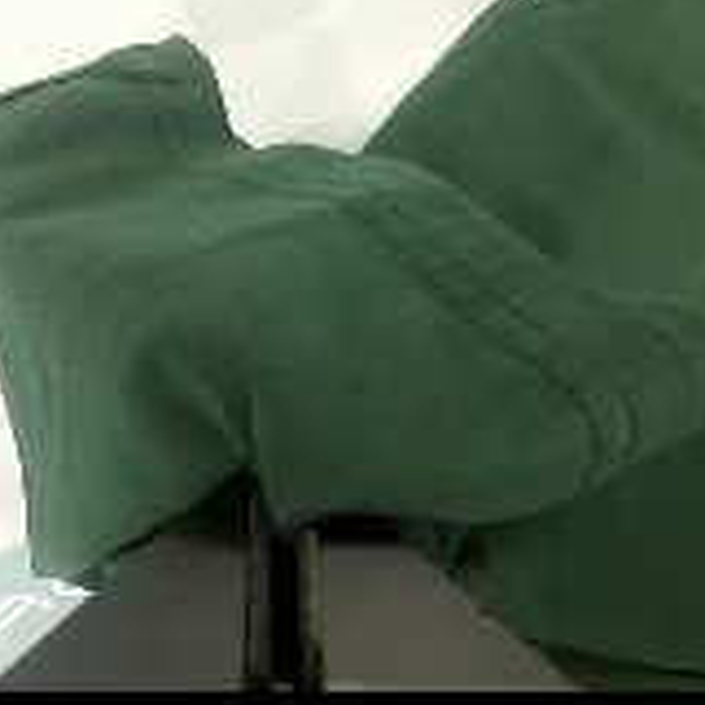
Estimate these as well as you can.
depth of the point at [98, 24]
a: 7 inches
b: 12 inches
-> b
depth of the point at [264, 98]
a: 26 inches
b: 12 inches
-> b
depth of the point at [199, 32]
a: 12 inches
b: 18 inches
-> a
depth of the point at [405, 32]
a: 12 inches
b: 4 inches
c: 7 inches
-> a
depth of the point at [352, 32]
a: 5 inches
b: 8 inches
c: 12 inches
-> c
